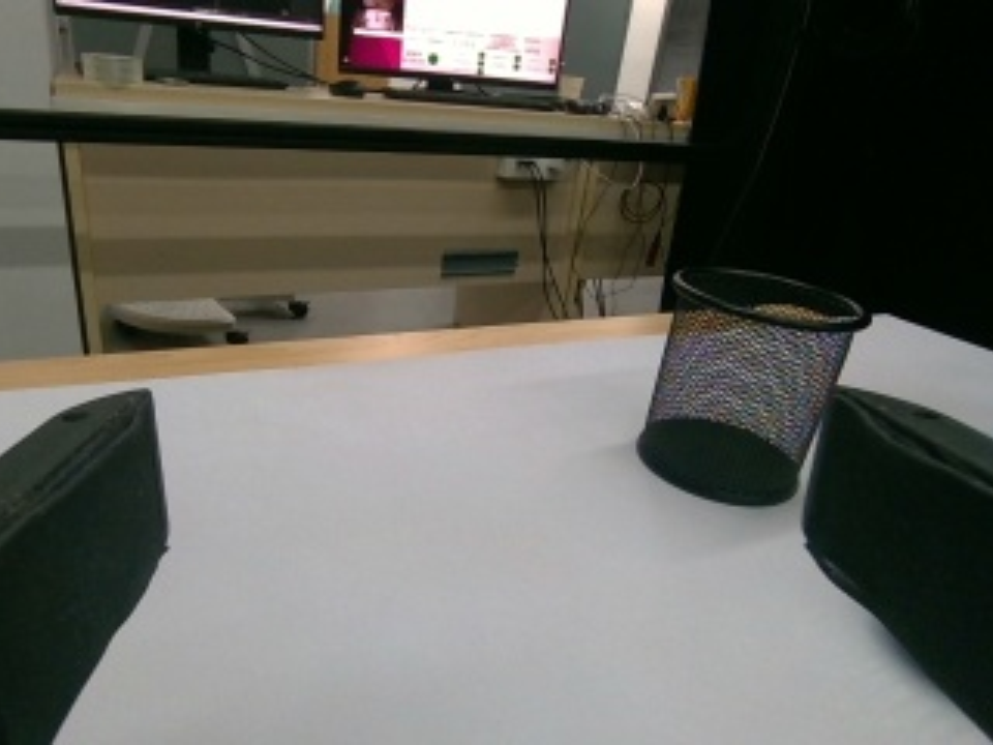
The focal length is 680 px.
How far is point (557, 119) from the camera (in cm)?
157.6
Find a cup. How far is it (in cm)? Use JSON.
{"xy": [764, 330], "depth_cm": 29.7}
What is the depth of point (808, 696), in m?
0.226
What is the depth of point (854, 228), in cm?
143.9
